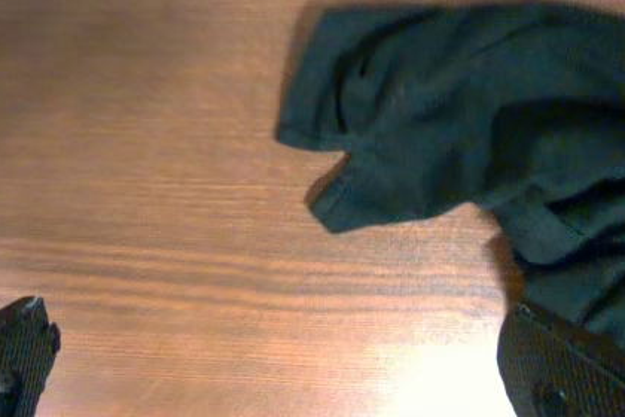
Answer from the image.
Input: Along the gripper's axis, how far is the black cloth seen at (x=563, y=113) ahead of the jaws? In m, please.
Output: Roughly 0.165 m
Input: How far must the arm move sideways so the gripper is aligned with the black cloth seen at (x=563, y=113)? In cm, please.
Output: 14.9 cm right
